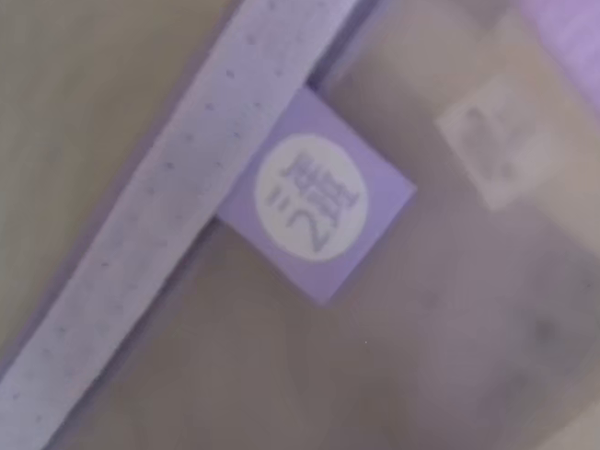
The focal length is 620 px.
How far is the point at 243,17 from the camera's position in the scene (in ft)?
0.26

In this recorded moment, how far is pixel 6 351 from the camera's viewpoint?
0.328 feet

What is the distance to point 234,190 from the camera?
86 mm

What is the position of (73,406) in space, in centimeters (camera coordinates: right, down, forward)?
(-3.3, 2.5, 9.7)

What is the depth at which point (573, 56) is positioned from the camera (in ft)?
0.23

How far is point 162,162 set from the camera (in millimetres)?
87

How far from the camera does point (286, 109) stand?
3.25 inches

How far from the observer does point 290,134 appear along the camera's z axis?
83 mm

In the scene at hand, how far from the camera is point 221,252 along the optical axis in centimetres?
9.4
